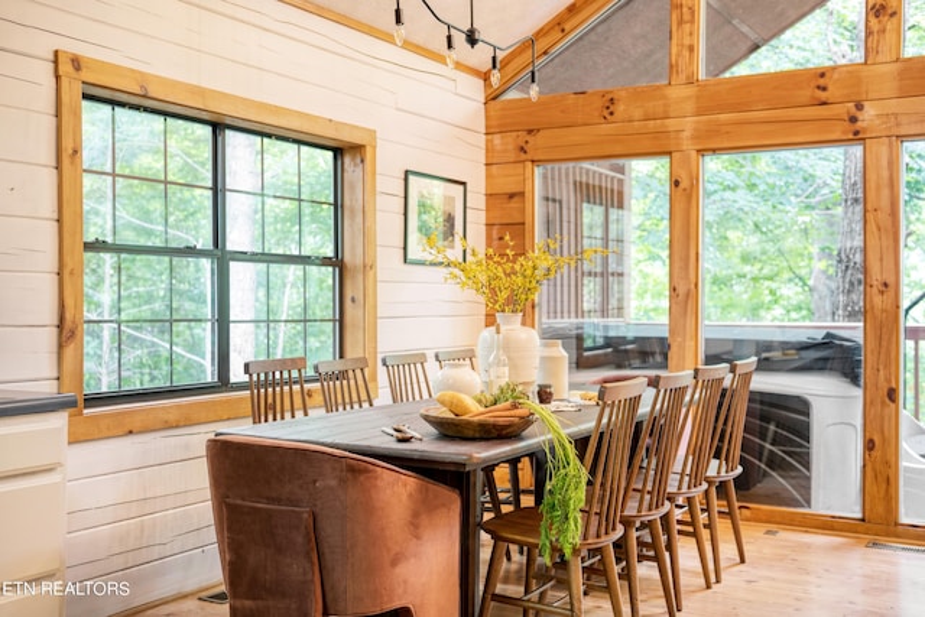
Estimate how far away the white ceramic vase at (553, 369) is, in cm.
398.4
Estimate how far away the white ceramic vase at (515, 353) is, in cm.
377.9
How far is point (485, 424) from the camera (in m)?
2.943
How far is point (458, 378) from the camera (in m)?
3.477
